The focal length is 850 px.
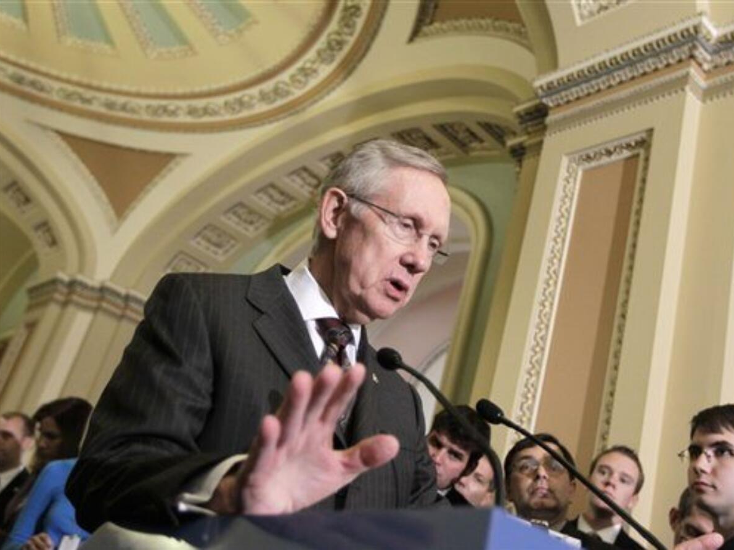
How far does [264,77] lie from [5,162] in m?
3.10

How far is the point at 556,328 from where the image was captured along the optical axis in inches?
163

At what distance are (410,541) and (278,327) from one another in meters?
0.68

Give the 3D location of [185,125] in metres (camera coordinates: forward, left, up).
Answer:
(9.11, 1.95, 1.61)

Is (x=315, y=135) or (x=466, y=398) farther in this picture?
(x=315, y=135)

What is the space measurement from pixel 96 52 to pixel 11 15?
0.91 metres

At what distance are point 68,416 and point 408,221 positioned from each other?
259 centimetres

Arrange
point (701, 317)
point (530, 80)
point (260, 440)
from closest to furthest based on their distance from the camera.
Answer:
point (260, 440) → point (701, 317) → point (530, 80)

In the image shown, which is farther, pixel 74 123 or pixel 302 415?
pixel 74 123

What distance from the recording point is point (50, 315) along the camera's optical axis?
9113mm

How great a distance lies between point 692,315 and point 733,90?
4.12ft

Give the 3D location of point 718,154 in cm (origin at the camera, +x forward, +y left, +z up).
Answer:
(408, -170, 58)

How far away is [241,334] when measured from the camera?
4.33ft

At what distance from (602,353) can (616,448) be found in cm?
85

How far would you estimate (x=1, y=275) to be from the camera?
12.4 metres

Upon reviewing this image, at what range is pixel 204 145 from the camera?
905 centimetres

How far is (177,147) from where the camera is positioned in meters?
9.16

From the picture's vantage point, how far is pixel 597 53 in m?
4.71

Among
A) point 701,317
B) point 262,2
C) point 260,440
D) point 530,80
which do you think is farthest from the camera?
point 262,2

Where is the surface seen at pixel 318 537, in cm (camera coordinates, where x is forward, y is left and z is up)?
(76, 4, -24)

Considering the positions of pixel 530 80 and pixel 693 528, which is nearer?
pixel 693 528

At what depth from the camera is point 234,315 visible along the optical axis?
4.40 ft

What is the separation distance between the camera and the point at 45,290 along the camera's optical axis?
30.5ft
